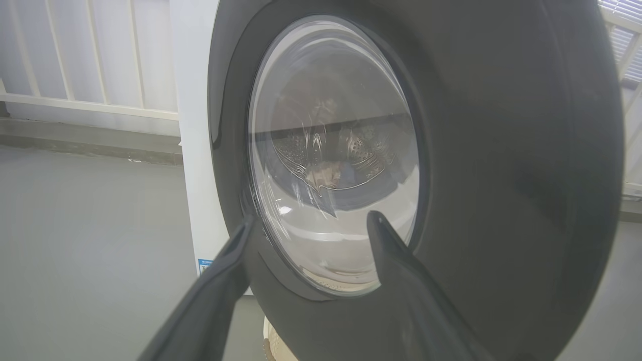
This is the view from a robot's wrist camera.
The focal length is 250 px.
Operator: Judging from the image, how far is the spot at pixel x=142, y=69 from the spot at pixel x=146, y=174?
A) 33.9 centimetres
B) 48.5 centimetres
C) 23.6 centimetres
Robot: B) 48.5 centimetres
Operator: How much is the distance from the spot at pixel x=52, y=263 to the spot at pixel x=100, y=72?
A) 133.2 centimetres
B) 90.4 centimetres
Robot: B) 90.4 centimetres
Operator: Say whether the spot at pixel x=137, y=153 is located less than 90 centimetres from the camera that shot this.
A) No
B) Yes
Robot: A) No
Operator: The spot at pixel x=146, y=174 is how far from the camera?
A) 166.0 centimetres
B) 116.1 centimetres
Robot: B) 116.1 centimetres
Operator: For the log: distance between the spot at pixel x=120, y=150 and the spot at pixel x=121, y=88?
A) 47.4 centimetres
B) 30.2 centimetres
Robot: B) 30.2 centimetres
